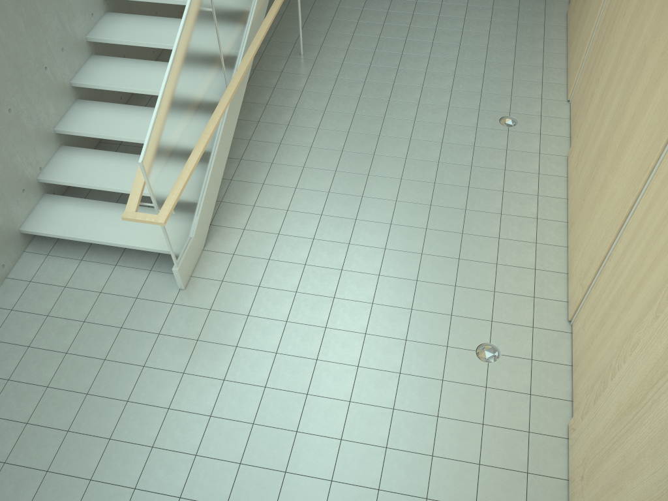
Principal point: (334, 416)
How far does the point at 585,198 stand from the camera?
4.54 metres

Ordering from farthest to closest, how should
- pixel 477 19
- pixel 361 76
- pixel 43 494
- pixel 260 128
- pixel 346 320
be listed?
1. pixel 477 19
2. pixel 361 76
3. pixel 260 128
4. pixel 346 320
5. pixel 43 494

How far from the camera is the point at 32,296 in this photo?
4.64m

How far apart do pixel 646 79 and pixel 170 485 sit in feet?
13.4

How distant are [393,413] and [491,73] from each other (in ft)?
15.3

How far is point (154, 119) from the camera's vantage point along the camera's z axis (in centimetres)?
375

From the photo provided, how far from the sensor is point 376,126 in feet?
19.0

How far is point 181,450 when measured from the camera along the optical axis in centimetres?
389

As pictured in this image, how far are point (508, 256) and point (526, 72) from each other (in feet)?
9.72

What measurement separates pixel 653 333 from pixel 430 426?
5.14ft

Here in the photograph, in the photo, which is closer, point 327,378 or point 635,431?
point 635,431

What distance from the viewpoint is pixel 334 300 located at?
15.0ft

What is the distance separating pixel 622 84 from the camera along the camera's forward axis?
13.4 feet

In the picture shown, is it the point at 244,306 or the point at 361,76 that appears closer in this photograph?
the point at 244,306

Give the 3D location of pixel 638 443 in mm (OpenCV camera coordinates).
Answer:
(1512, 134, 2754)

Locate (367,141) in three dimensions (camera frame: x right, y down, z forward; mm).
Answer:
(343, -2799, 5651)

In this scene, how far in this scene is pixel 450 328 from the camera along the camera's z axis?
14.5 ft

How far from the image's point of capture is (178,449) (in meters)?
3.89

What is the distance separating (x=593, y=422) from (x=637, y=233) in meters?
1.16

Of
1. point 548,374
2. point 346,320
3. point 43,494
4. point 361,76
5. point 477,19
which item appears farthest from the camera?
point 477,19

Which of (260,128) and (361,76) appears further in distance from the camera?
(361,76)

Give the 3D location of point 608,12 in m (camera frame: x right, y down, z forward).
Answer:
(2.47, -3.63, 4.98)

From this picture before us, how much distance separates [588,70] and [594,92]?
2.41 feet
